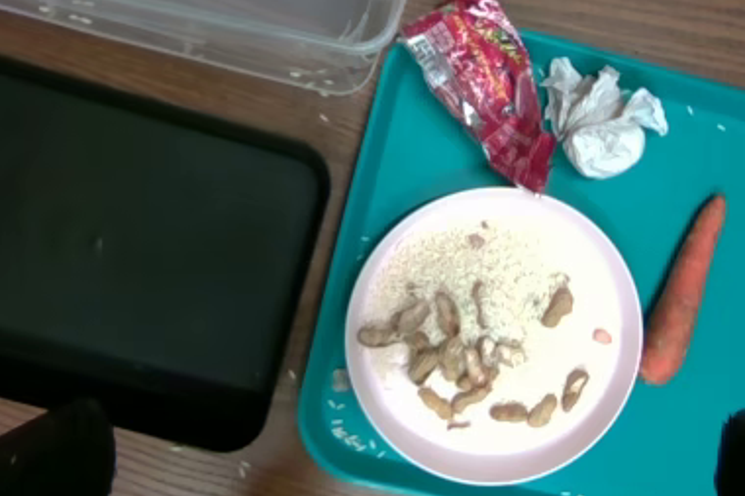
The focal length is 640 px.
Which item is bigger in physical size, the red wrapper or the plate at [412, 432]?
(A) the red wrapper
(B) the plate
Answer: (B)
what's the camera-frame offset from the black tray at [55, 216] to the carrot at [671, 328] (left/right, up/down, forward/back)?
(A) right 0.38 meters, then down 0.07 meters, then forward 0.00 meters
(B) left 0.38 meters, then up 0.07 meters, then forward 0.00 meters
(C) right 0.38 meters, then up 0.07 meters, then forward 0.00 meters
(D) left 0.38 meters, then down 0.07 meters, then forward 0.00 meters
Answer: (A)
Which direction, right or left, would a robot push the plate at [412, 432] to get it to the carrot?
(A) left
(B) right
Answer: (B)
The red wrapper stays put; if you carried the black tray at [55, 216] there, would you move it right or left across the image?
(A) right
(B) left
Answer: (A)
In the image, should the red wrapper move up or down to reach the carrot?
(A) down
(B) up
Answer: (A)
